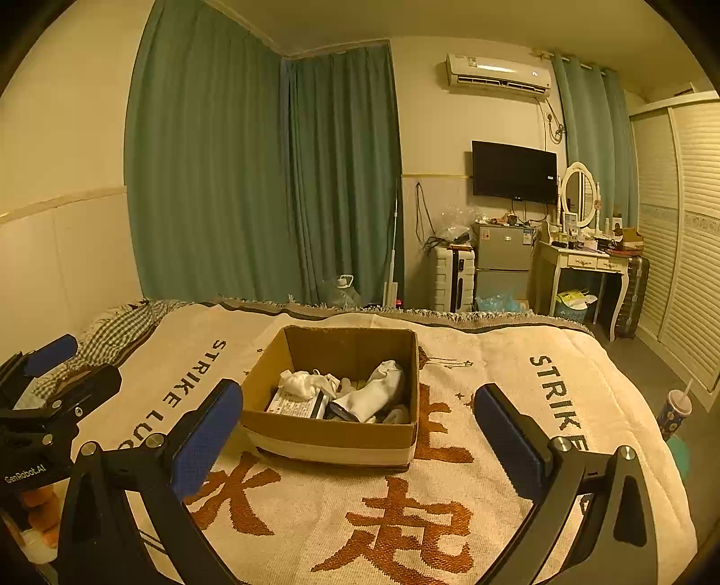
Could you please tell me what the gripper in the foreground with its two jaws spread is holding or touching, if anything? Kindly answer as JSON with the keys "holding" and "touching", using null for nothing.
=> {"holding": null, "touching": null}
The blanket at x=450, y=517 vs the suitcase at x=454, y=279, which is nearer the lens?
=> The blanket
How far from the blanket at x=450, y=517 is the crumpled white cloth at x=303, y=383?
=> ~26 centimeters
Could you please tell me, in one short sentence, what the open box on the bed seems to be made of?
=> The open box seems to be made of cardboard.
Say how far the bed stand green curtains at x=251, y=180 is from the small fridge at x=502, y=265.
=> ~171 centimeters
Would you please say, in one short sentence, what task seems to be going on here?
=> It seems that items are being sorted into or out of an open box on a bed.
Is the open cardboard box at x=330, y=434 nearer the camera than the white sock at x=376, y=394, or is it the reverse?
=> The open cardboard box
